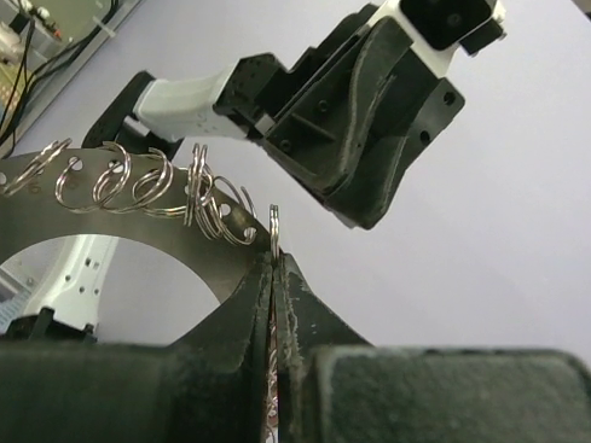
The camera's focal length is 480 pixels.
Q: Next, the distance between the spot at pixel x=113, y=168 and the spot at pixel x=550, y=219. Answer in cm. No need to be exact.
A: 83 cm
Q: Next, the distance between the spot at pixel x=450, y=147 and the spot at pixel x=480, y=324. Answer in cm. No need to be exact.
A: 32 cm
Q: Next, the distance between the spot at pixel x=456, y=175 and the spot at pixel x=544, y=293. Answer in cm. No need to be exact.
A: 27 cm
Q: Camera-to-spot at pixel x=544, y=293 range, in cm? No need to be exact.
A: 85 cm
Q: how much behind the spot at pixel x=113, y=168 is the spot at pixel x=550, y=219
Answer in cm. No need to be exact.
A: 67 cm
